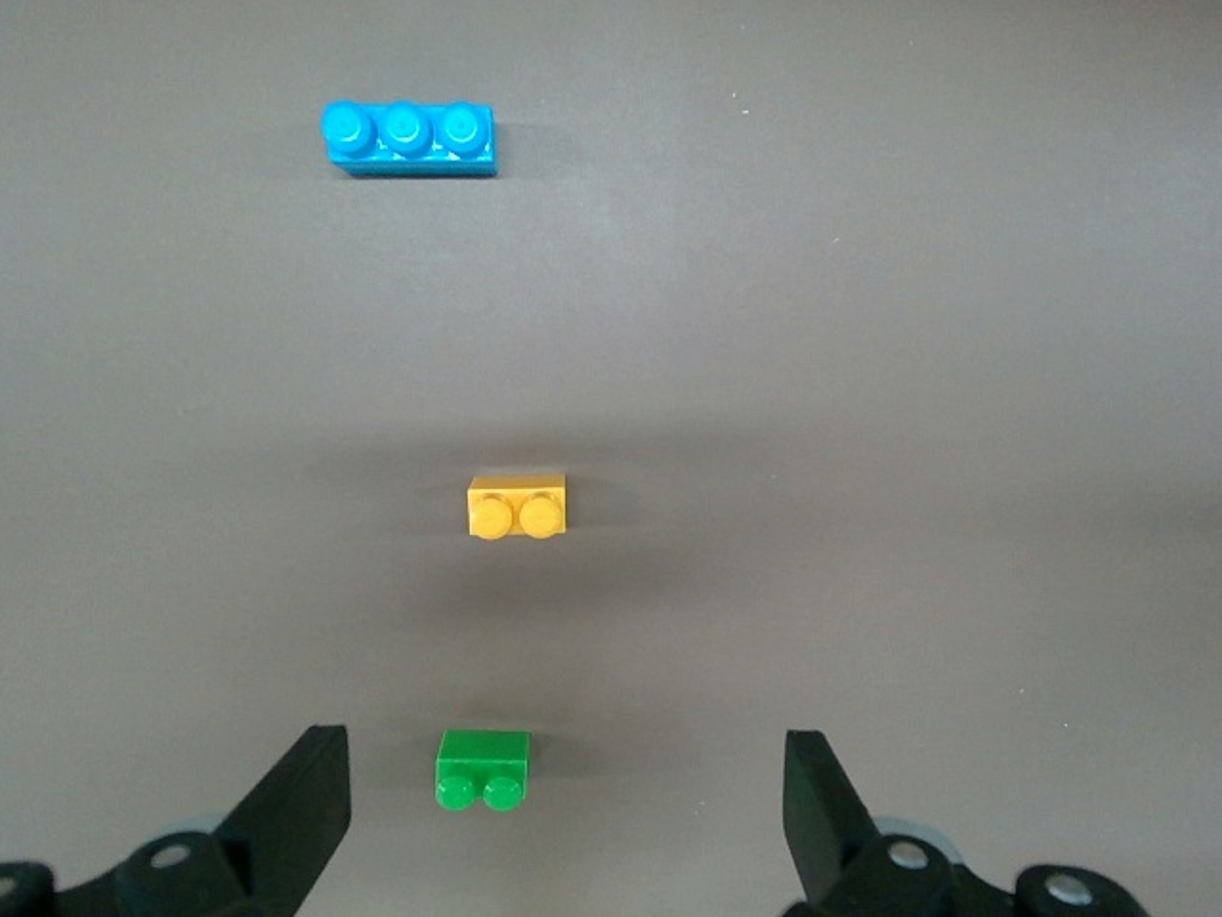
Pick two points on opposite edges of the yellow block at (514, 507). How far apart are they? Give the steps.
Physical span ≈ 6.0 cm
Edge pixels: (468, 509), (563, 505)
Span in pixels = √((563 - 468)² + (509 - 505)²) = 95 px
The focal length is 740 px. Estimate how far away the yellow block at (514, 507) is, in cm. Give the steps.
Depth = focal length · physical span / span in pixels = 740 · 6.0 / 95 = 46.7 cm
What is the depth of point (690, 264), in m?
0.49
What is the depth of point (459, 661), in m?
0.54
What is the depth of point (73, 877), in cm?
54.8
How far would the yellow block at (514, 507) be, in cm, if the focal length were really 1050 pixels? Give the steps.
Depth = focal length · physical span / span in pixels = 1050 · 6.0 / 95 = 66.3 cm
